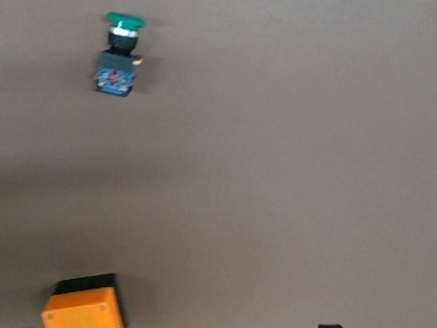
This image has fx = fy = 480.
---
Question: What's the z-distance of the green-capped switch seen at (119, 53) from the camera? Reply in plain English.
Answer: The depth is 474mm.

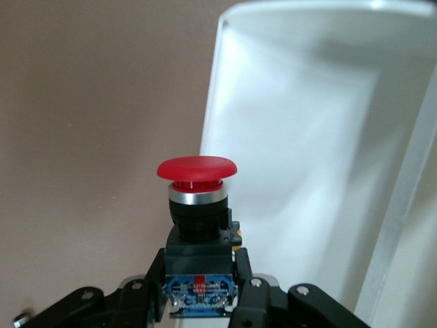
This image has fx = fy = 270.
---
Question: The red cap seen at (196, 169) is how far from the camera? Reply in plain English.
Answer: The red cap seen at (196, 169) sits about 123mm away.

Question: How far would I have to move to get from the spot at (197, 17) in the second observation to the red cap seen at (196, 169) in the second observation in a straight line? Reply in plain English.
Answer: roughly 254mm

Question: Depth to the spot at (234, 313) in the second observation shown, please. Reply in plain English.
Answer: It's 90mm away.

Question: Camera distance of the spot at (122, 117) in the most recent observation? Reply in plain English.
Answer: It's about 337mm away.

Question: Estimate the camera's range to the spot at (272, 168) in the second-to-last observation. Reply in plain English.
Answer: Roughly 538mm.

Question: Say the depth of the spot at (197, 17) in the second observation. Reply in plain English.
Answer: 308mm, roughly.

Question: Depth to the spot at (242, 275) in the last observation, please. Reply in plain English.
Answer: I'd say 126mm.

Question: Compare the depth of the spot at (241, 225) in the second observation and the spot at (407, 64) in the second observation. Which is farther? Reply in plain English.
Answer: The spot at (241, 225) in the second observation is more distant.

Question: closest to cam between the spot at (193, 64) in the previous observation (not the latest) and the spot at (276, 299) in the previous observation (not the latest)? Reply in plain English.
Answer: The spot at (193, 64) in the previous observation (not the latest), I think.

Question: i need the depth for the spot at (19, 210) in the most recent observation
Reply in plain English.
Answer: The depth is 368mm.

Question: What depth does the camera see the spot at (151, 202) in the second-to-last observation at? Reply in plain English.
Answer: 543mm.

